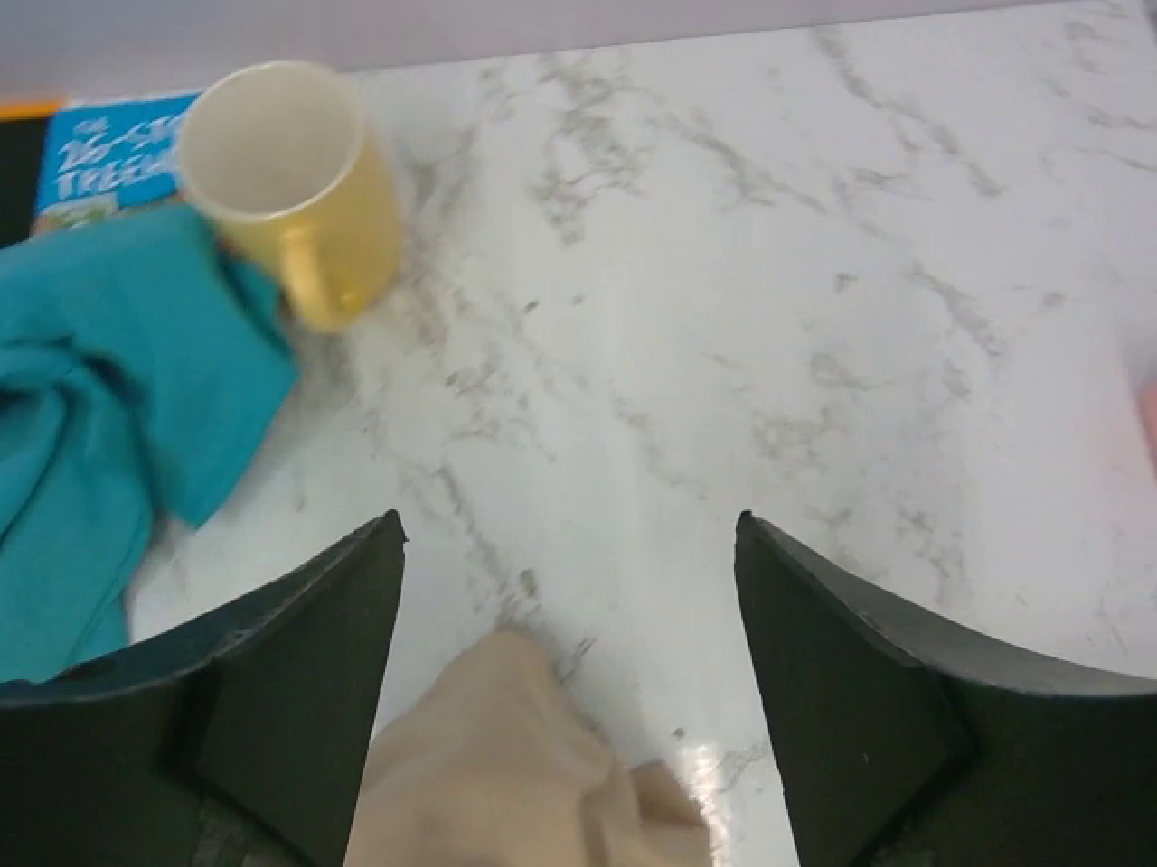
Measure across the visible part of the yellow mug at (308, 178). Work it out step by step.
Real span ≈ 8.1 cm
Endpoints: (233, 247), (368, 124)
Span in the image = √((368 - 233)² + (247 - 124)²) = 183 px
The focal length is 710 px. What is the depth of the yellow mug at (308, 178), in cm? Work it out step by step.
Distance = focal length × real span / span in the image = 710 × 8.1 / 183 = 31.4 cm
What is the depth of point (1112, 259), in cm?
38.1
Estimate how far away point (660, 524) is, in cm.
34.5
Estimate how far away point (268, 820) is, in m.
0.086
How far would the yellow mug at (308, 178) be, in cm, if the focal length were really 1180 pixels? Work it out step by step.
Distance = focal length × real span / span in the image = 1180 × 8.1 / 183 = 52.2 cm
